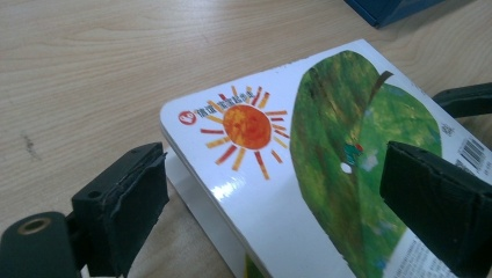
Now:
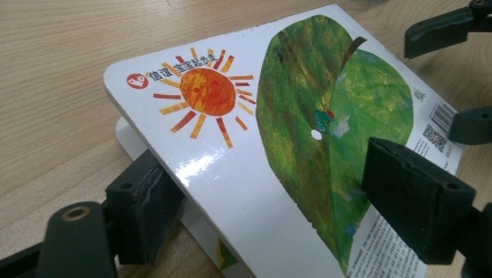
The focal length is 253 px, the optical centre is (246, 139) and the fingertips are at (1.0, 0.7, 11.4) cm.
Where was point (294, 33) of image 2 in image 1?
[323, 68]
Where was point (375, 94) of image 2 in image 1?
[402, 128]
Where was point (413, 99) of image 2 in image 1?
[441, 133]
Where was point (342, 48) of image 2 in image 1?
[370, 82]
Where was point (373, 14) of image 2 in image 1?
[400, 44]
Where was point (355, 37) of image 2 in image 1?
[382, 72]
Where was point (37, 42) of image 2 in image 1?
[100, 79]
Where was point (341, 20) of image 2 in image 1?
[368, 55]
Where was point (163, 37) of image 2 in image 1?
[201, 73]
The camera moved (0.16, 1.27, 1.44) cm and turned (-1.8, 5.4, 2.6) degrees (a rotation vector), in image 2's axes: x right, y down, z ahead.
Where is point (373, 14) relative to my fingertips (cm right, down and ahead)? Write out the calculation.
In image 1: (400, 44)
Lens distortion: small
With the camera's turn undone = (400, 44) rotated by (1.8, -5.4, -2.6) degrees = (366, 34)
Shift in y = 34 - 14 = 20 px
Pixels from centre = 34 - 139 = -105 px
Depth = (focal length · move down - pixels from centre · move ahead) / shift = (253 · 1.27 - (-105) · 1.44) / 20 = (321.31 - (-151.2)) / 20 = 472.51 / 20 = 23.6 cm
Right of the camera ≈ 12.0 cm
Down from the camera ≈ -11.8 cm
From the fingertips = (right, down, depth) - fingertips = (12.0, -11.8, 23.6) - (1.0, 0.7, 11.4) = (11.0, -12.5, 12.2) cm
Between the fingers? no
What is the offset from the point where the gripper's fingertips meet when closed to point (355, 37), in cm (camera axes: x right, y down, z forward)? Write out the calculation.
In image 1: (382, 72)
Lens distortion: small
With the camera's turn undone = (382, 72) rotated by (1.8, -5.4, -2.6) degrees = (351, 61)
Shift in y = 61 - 37 = 24 px
Pixels from centre = 61 - 139 = -78 px
Depth = (focal length · move down - pixels from centre · move ahead) / shift = (253 · 1.27 - (-78) · 1.44) / 24 = (321.31 - (-112.32)) / 24 = 433.63 / 24 = 18.1 cm
Right of the camera = (x - centre x) · depth / focal length = (355 - 246) · 18.1 / 253 = 7.8 cm
Down from the camera = (y - centre y) · depth / focal length = (37 - 139) · 18.1 / 253 = -7.3 cm
From the fingertips = (right, down, depth) - fingertips = (7.8, -7.3, 18.1) - (1.0, 0.7, 11.4) = (6.8, -8.0, 6.7) cm
Between the fingers? no
